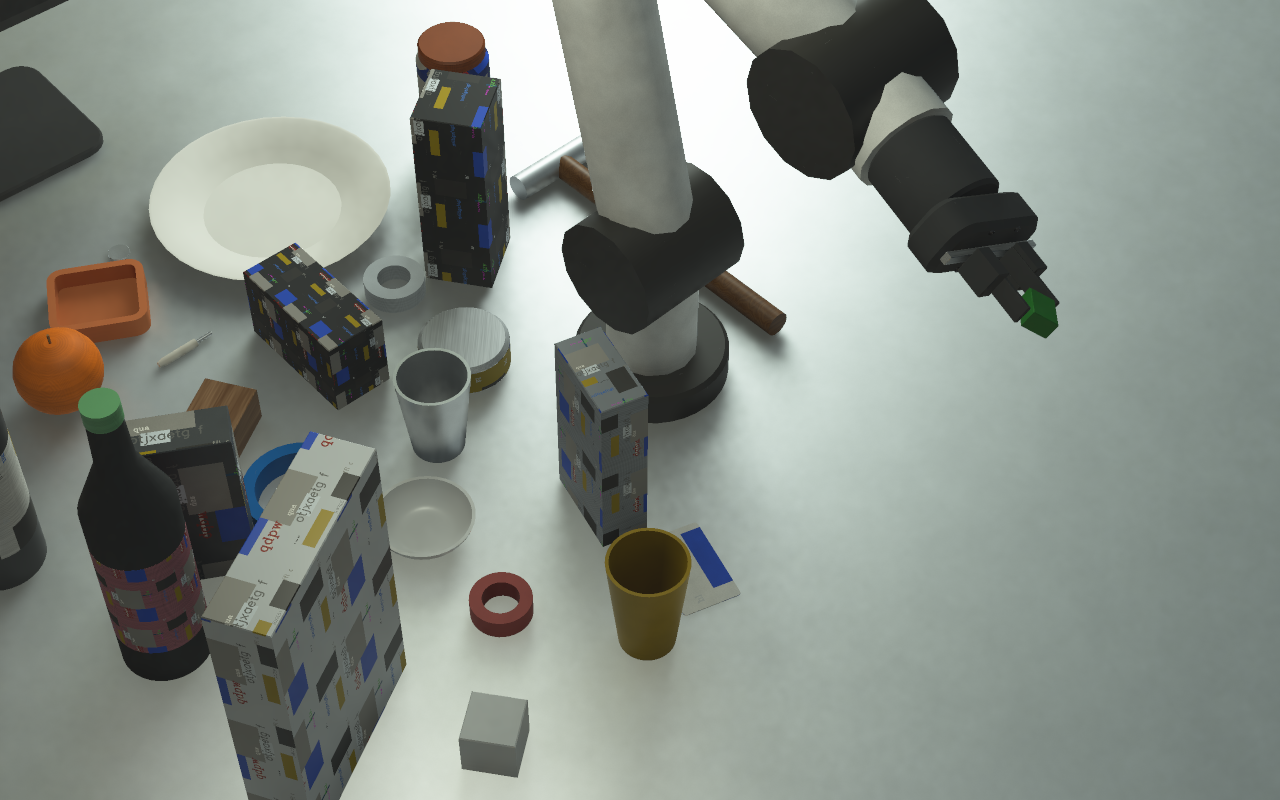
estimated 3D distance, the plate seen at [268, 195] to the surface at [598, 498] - 0.55 metres.
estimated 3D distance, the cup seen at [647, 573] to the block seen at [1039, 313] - 0.42 metres.
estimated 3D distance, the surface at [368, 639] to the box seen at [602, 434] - 0.25 metres.
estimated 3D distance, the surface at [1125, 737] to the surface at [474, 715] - 0.52 metres.
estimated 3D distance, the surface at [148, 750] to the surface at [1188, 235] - 1.11 metres.
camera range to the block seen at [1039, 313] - 1.47 metres.
